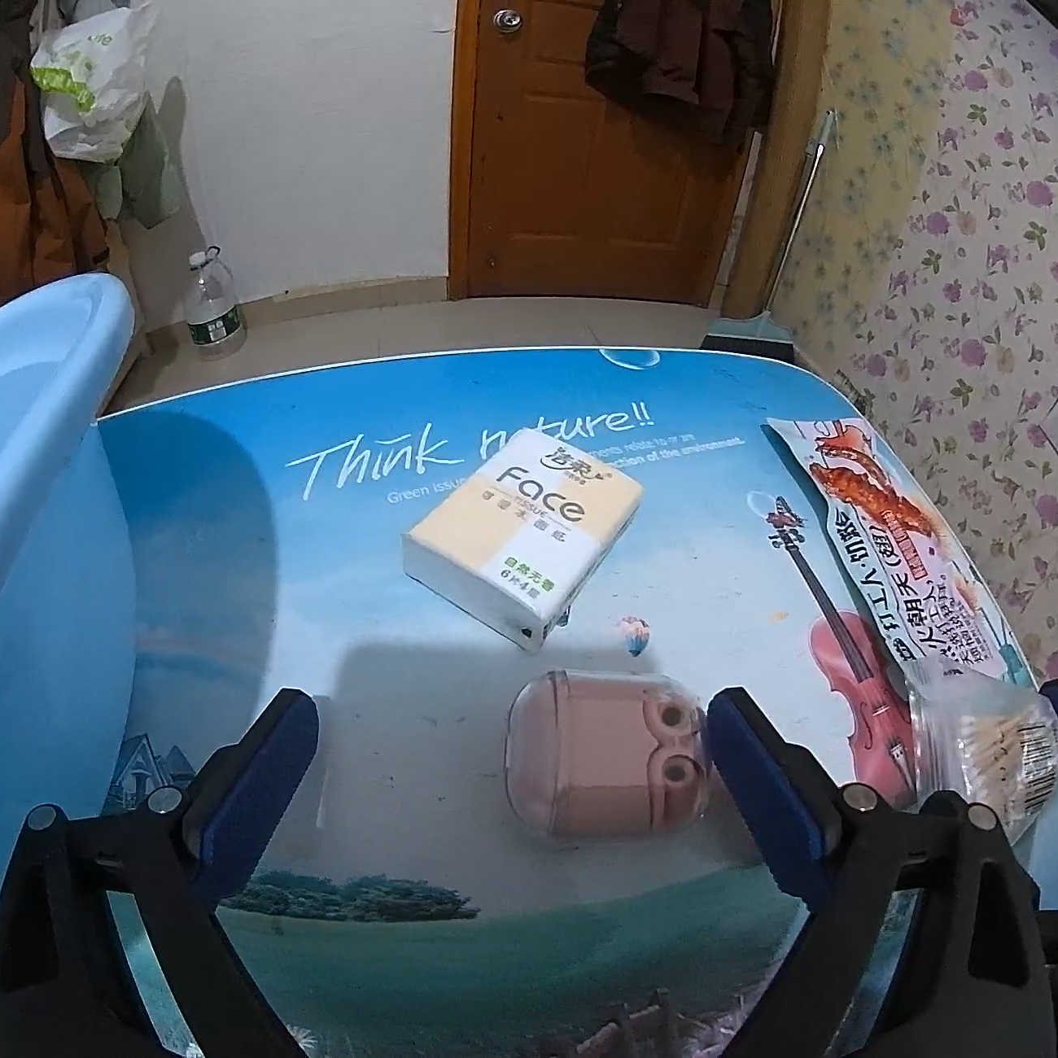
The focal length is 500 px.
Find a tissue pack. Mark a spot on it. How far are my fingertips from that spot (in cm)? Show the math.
Where the fingertips would meet: at (511, 681), depth ~ 13.1 cm
Tissue pack: at (523, 527), depth ~ 13.8 cm
Ahead = object depth - fingertip depth = 13.8 - 13.1 = 0.7 cm
Right of the fingertips ~ 0.3 cm
Down from the fingertips ~ -4.1 cm
Total distance = sqrt(ahead**2 + right**2 + down**2) = sqrt(0.7**2 + 0.3**2 + (-4.1)**2) = 4.2 cm
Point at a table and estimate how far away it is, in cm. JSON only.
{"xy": [432, 935], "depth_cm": 9.0}
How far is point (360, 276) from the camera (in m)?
1.273
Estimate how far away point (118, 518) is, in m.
0.113
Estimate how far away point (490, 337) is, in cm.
126.4
